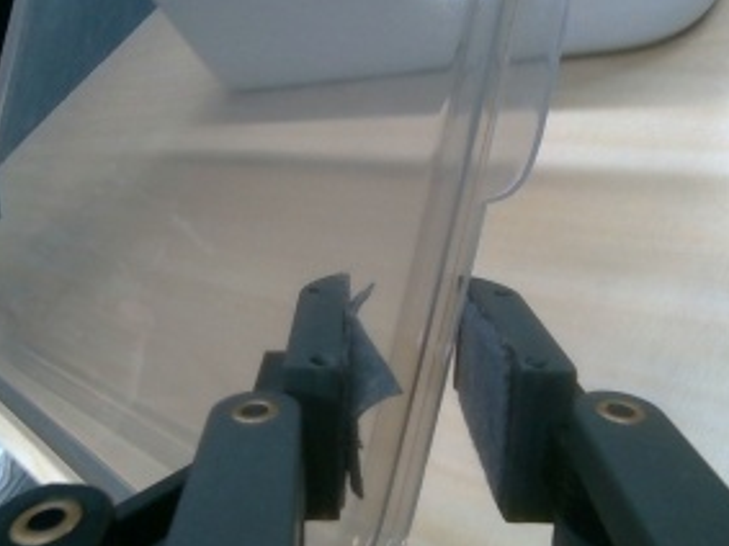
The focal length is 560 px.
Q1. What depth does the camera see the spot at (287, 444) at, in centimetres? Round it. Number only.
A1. 7

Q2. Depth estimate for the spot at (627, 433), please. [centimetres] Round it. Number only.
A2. 7

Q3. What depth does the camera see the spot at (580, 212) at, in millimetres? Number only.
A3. 200

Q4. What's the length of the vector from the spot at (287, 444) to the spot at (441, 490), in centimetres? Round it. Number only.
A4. 11

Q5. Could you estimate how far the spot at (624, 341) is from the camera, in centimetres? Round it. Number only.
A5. 17

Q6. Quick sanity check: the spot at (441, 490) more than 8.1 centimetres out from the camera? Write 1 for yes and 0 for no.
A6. 1

